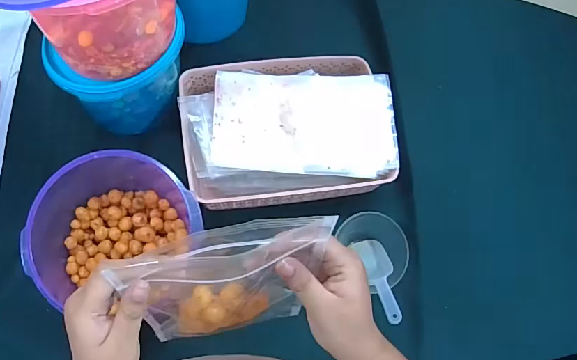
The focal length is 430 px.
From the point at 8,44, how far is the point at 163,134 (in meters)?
0.415

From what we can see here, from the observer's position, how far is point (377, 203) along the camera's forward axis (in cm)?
68.9

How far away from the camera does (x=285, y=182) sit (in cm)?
67.0

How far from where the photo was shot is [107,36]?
442 mm

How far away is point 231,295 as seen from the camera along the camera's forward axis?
0.368 metres

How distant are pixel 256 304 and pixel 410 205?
386 millimetres

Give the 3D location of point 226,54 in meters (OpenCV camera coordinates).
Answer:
(-0.115, -0.248, 0.814)

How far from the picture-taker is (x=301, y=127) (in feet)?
2.150

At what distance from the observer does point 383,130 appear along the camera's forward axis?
666mm

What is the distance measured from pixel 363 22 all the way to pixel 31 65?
652mm

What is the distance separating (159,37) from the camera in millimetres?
510

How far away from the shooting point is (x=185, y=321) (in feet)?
1.216

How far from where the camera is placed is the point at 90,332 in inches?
10.52

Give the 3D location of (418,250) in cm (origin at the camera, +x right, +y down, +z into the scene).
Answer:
(21.5, 10.8, 66.7)

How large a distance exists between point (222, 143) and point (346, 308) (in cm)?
37.8

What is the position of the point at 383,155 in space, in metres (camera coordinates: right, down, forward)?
(0.149, -0.039, 0.657)
